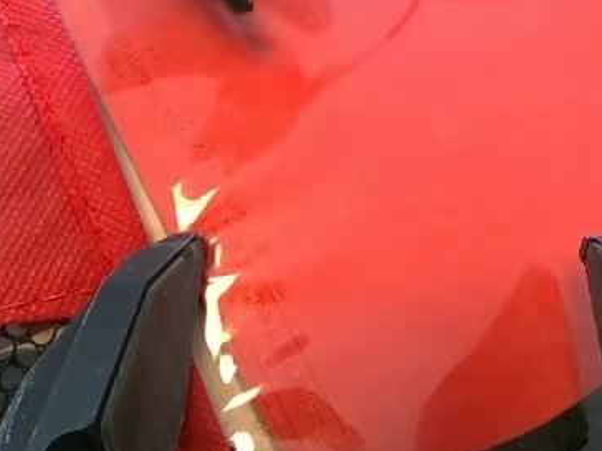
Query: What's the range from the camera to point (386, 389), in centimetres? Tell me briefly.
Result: 12 centimeters, roughly.
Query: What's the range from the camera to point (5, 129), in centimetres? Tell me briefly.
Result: 12 centimeters, roughly.
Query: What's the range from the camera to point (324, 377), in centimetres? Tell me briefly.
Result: 12 centimeters, roughly.
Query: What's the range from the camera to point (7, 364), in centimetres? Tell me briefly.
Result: 11 centimeters, roughly.
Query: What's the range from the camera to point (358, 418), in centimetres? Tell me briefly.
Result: 12 centimeters, roughly.
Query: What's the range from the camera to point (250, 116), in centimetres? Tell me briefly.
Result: 13 centimeters, roughly.
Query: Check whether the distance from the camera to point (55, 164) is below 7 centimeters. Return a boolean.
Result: false
